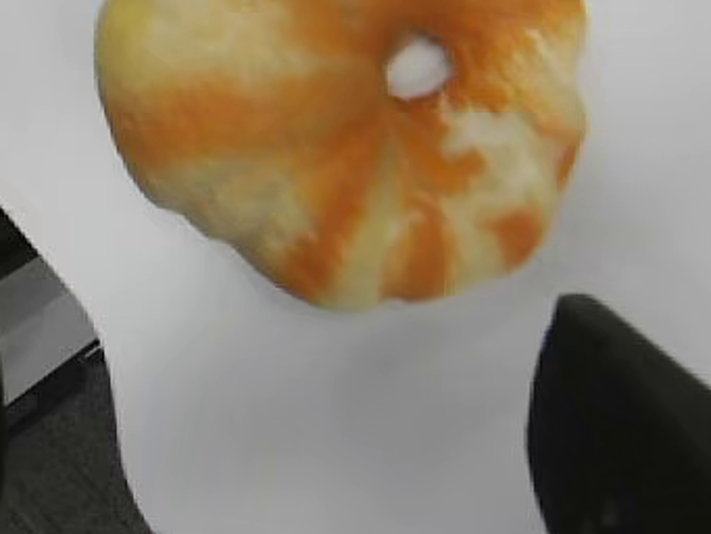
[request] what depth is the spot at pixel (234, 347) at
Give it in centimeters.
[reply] 25.8
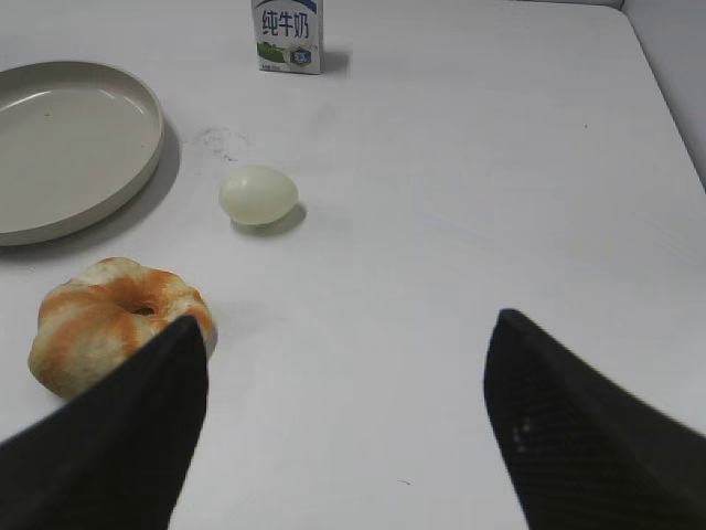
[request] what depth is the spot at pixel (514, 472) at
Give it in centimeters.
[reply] 10.8
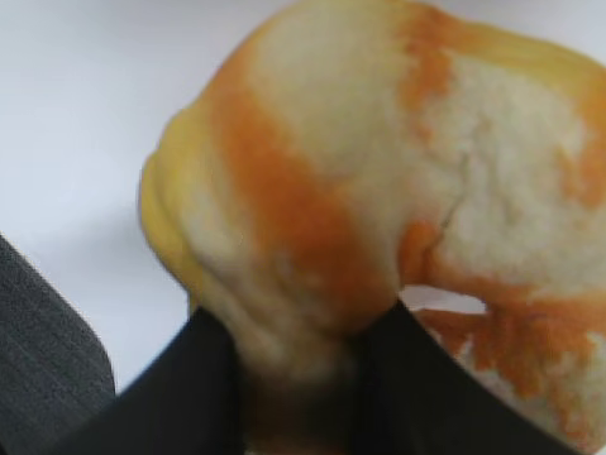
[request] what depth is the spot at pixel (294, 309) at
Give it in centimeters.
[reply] 8.8
